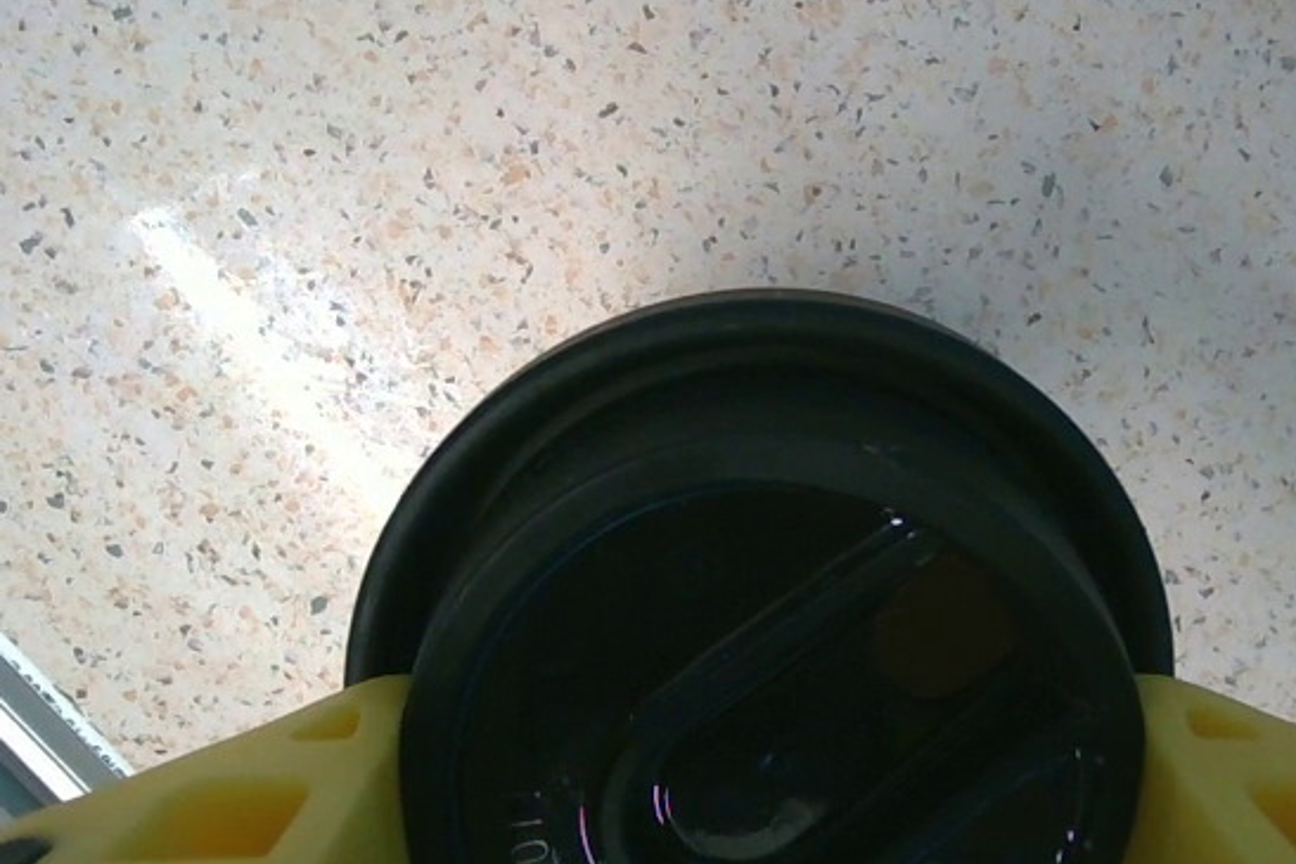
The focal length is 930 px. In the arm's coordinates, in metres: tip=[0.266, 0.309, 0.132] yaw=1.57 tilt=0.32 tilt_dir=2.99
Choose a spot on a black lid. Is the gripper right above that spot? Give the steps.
Black lid: pixel (775, 611)
Where the gripper would land: (775, 734)
Offset right in the picture ≈ -0.001 m
Offset up in the picture ≈ 0.016 m
Picture right, in the arm's axes = (cos(yaw), sin(yaw)) = (cos(1.57), sin(1.57)) = (0.001, 1.000)
Picture up, in the arm's axes = (-sin(yaw), cos(yaw)) = (-1.000, 0.001)
Move = offset right · picture right + offset up · picture up = -0.001 · (0.001, 1.000) + 0.016 · (-1.000, 0.001) = (-0.016, -0.001) m
Target = tip + move = (0.266, 0.309) + (-0.016, -0.001) = (0.250, 0.308) m
Length of the move = √((-0.016)² + (-0.001)²) = 0.016 m
Lined up (within 0.02 m)? 0.016 < 0.02, so yes
